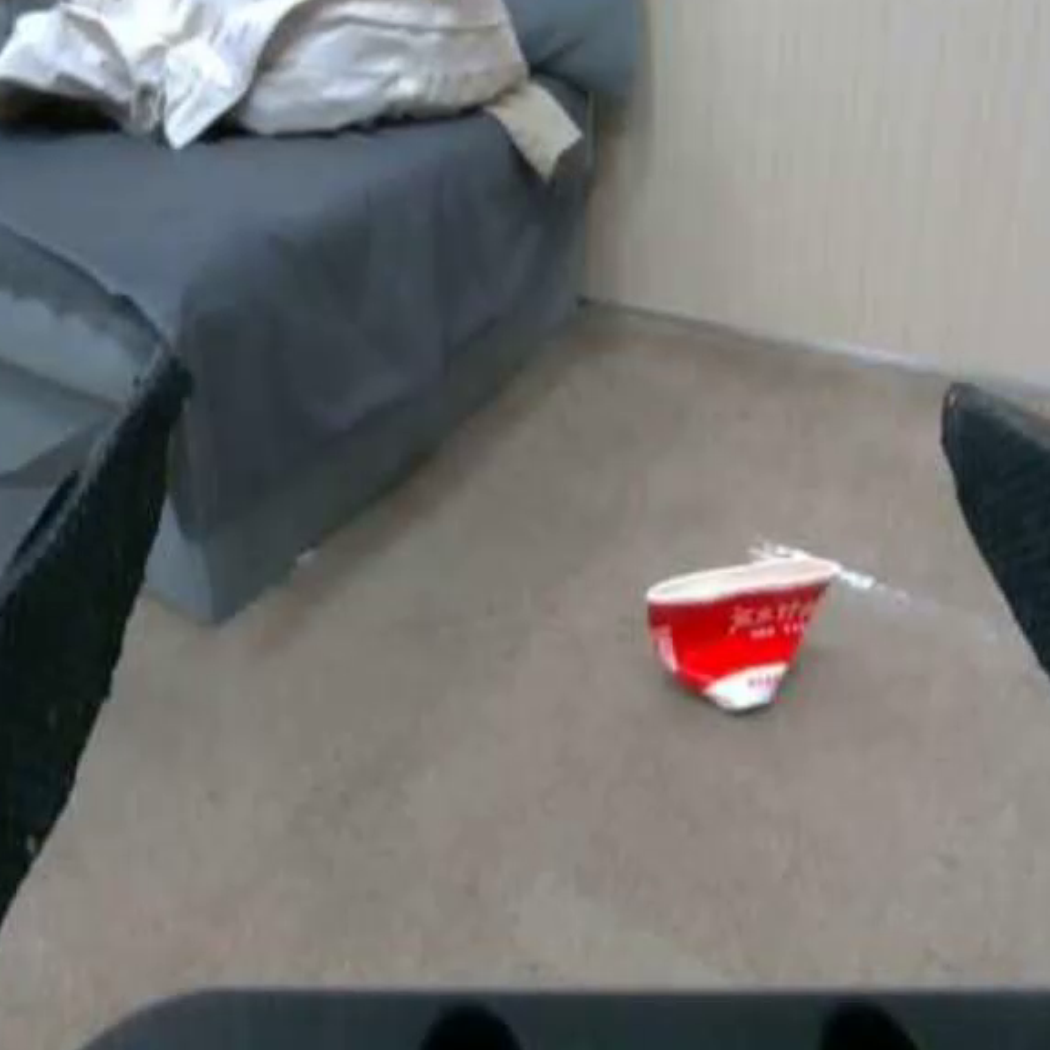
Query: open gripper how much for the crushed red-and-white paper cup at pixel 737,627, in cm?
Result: 11.2 cm
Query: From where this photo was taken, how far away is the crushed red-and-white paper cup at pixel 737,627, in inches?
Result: 28.3 in
